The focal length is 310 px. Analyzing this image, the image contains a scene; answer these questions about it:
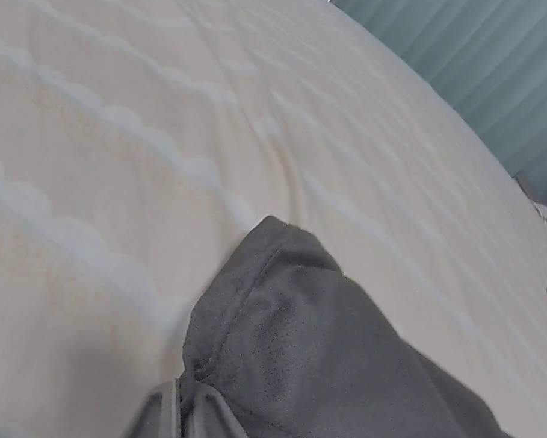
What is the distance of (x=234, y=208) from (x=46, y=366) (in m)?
0.121

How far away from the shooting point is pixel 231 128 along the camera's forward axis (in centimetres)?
21.0

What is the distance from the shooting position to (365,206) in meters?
0.261

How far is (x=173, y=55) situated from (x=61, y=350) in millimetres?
231

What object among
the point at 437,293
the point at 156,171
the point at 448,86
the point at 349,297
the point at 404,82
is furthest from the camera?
the point at 448,86

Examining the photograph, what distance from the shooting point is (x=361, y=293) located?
0.185 m

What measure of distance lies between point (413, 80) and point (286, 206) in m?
0.903

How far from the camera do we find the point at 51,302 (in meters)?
0.091

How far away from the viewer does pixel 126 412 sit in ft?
0.291

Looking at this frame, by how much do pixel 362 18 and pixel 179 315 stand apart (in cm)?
156.2

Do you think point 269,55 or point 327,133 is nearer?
point 327,133

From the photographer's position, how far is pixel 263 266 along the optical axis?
0.490 ft

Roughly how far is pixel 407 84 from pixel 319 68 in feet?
1.607

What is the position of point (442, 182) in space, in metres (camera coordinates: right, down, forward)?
(0.248, -0.053, 0.448)

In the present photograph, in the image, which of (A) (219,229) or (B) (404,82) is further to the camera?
(B) (404,82)

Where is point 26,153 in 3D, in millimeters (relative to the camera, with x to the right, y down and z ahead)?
(-112, -32, 113)

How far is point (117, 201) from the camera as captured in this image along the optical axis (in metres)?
0.130

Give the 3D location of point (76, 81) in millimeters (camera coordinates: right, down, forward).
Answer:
(-115, -87, 156)

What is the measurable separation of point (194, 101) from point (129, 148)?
7.3cm

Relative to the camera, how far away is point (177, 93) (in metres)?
0.201

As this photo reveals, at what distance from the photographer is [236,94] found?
9.42 inches

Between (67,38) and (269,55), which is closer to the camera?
(67,38)

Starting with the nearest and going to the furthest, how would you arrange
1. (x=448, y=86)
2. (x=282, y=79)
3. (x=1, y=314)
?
(x=1, y=314), (x=282, y=79), (x=448, y=86)
